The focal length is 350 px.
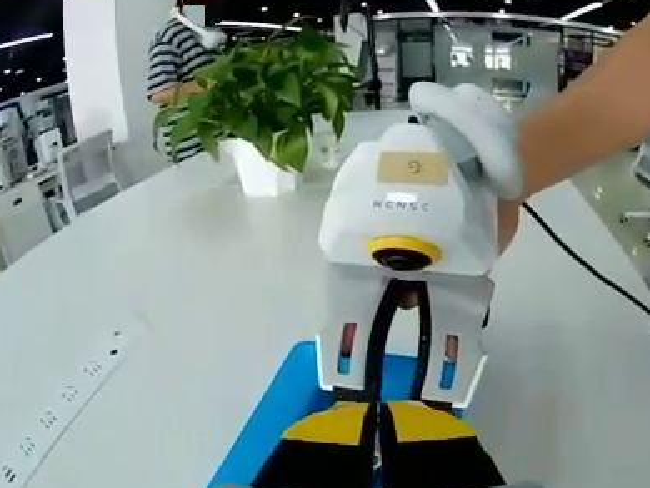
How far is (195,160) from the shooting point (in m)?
1.16

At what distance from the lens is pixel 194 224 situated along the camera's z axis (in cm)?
62.5

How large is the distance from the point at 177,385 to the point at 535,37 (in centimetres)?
643.7

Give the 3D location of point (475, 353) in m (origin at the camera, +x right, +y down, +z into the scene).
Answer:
(0.071, 0.053, 0.151)

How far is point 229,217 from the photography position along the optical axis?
24.67 inches

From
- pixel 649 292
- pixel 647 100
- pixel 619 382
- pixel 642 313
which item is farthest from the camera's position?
pixel 649 292

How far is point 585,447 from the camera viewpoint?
6.50 inches

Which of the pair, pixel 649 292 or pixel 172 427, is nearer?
pixel 172 427

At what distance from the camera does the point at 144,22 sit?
2.40 meters

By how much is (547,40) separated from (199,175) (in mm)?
6061

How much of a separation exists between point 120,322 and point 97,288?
127 mm

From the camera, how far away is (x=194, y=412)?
25.8 cm

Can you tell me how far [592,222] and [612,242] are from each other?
71 mm

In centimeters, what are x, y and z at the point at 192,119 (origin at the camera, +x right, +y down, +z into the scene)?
(-23.3, -21.1, 54.8)

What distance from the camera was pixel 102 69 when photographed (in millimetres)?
2358

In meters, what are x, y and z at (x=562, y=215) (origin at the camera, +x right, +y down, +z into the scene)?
(0.382, -0.047, 0.474)

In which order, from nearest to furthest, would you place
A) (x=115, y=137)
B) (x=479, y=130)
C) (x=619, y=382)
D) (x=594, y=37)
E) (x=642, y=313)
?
(x=479, y=130) → (x=619, y=382) → (x=642, y=313) → (x=115, y=137) → (x=594, y=37)

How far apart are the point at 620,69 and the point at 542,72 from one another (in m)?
6.16

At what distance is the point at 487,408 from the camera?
22.2 centimetres

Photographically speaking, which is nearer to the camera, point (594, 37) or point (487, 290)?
point (487, 290)

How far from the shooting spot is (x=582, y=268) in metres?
0.35

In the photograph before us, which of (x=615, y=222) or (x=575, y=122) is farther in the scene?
(x=615, y=222)

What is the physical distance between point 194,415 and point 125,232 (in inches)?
20.26
